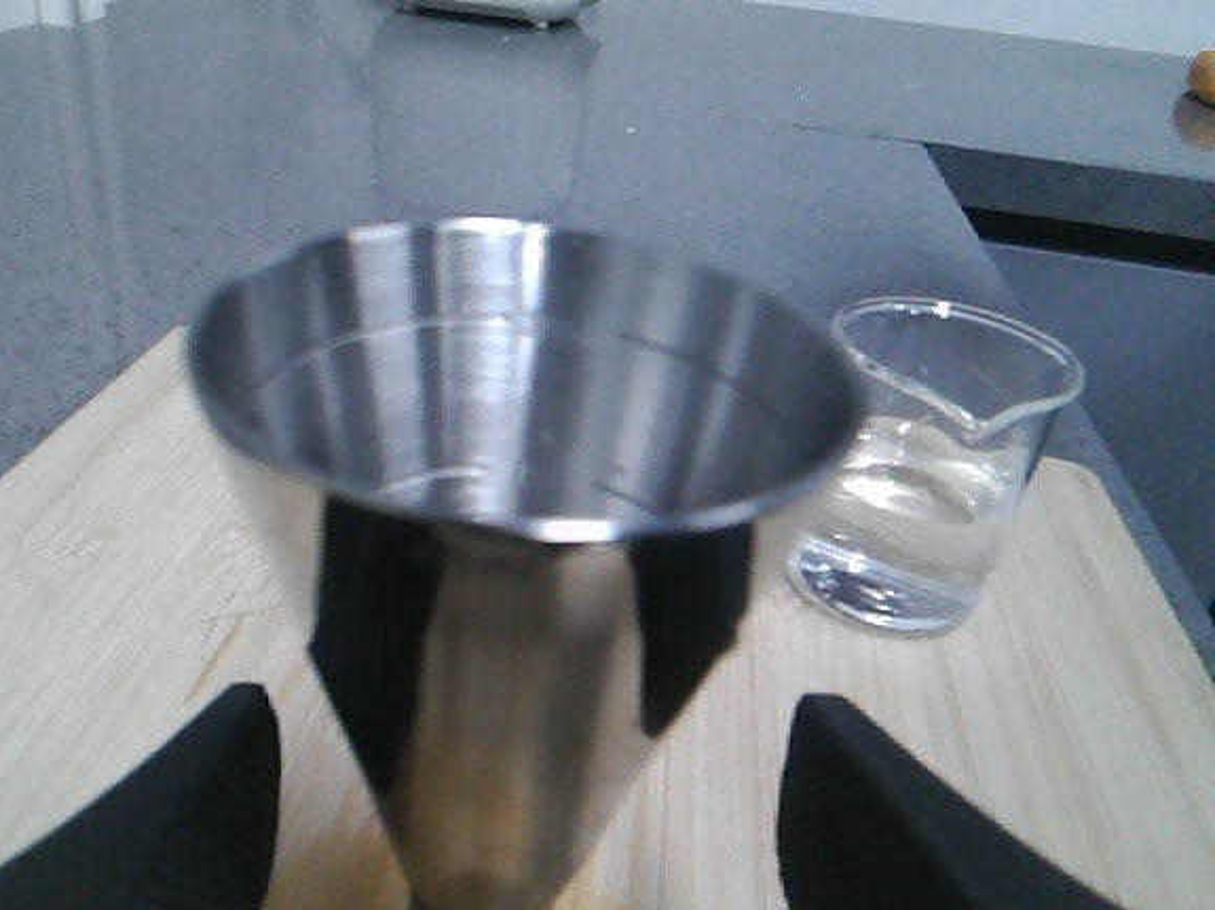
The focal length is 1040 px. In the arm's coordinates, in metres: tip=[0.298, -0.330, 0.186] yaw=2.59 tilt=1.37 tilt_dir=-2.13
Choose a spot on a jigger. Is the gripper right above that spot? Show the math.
Jigger: at (531, 448)
Going straight down, the gripper lands at: (536, 760)
Error right in the picture ≈ -0.003 m
Error up in the picture ≈ 0.001 m
Picture right, in the arm's axes = (cos(yaw), sin(yaw)) = (cos(2.59), sin(2.59)) = (-0.852, 0.524)
Picture up, in the arm's axes = (-sin(yaw), cos(yaw)) = (-0.524, -0.852)
Move = error right × picture right + error up × picture up = -0.003 × (-0.852, 0.524) + 0.001 × (-0.524, -0.852) = (0.002, -0.002) m
New position = tip + move = (0.298, -0.330) + (0.002, -0.002) = (0.300, -0.332) m
Distance to move = √(0.002² + (-0.002)²) = 0.003 m
Lined up (within 0.02 m)? 0.003 < 0.02, so yes
